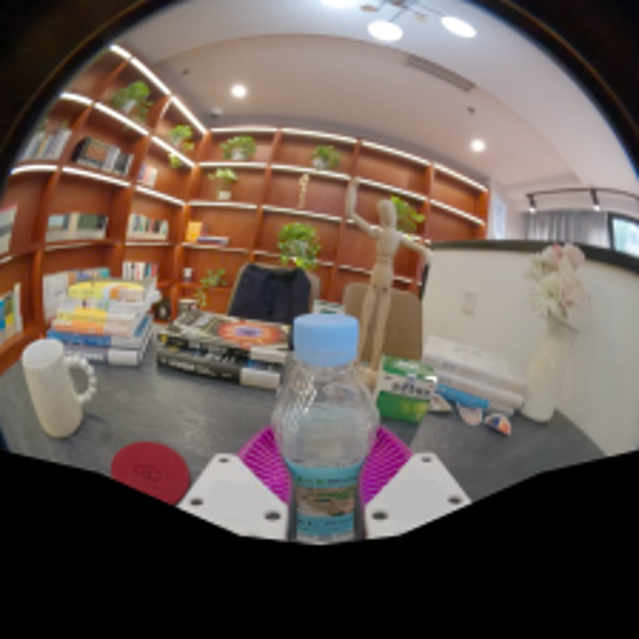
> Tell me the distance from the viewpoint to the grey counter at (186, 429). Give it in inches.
The grey counter at (186, 429) sits about 9.4in away.
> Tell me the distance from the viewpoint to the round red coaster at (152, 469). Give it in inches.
The round red coaster at (152, 469) sits about 6.3in away.
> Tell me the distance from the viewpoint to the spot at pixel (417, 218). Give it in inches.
The spot at pixel (417, 218) sits about 82.2in away.
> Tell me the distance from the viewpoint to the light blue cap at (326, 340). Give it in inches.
The light blue cap at (326, 340) sits about 3.7in away.
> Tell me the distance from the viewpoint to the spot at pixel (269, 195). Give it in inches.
The spot at pixel (269, 195) sits about 86.2in away.
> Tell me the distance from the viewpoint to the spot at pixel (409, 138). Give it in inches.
The spot at pixel (409, 138) sits about 72.8in away.
